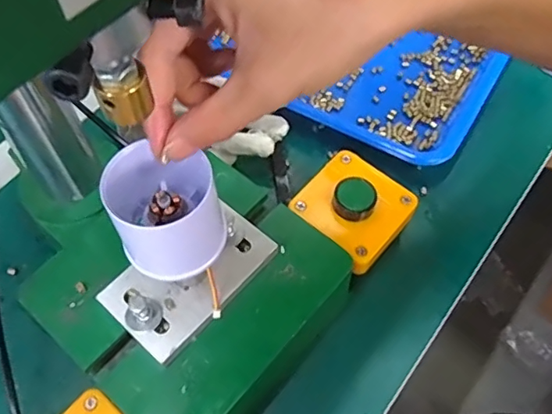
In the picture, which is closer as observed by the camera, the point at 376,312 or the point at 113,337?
the point at 113,337

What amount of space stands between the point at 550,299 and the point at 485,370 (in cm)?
20.8

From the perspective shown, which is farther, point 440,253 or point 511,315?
point 511,315

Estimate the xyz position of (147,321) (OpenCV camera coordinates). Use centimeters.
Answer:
(-7.5, 6.7, 30.4)

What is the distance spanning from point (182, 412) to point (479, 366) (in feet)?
2.928

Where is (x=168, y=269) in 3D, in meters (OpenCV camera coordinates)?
(-0.056, 0.032, 0.271)

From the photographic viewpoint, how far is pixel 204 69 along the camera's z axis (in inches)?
9.89

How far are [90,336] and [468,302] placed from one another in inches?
37.06

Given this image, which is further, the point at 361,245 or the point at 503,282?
the point at 503,282

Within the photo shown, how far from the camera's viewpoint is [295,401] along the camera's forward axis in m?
0.345

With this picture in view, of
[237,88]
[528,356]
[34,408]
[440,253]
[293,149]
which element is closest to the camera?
[237,88]

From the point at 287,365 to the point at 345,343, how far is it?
0.044 meters

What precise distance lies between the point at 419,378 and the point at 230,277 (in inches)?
33.16

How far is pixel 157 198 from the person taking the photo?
0.835ft

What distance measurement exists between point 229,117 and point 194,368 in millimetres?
157

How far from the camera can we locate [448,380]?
1039 millimetres

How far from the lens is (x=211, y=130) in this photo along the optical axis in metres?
0.223

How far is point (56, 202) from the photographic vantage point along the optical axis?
35.9 cm

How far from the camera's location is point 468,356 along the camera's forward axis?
3.411ft

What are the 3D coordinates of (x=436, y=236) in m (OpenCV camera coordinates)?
(0.124, 0.023, 0.412)

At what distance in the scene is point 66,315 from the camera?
31.5 cm

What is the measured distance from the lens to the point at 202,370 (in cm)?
30.0

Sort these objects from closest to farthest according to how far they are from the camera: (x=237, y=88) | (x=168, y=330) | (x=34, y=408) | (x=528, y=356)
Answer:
(x=237, y=88)
(x=168, y=330)
(x=34, y=408)
(x=528, y=356)
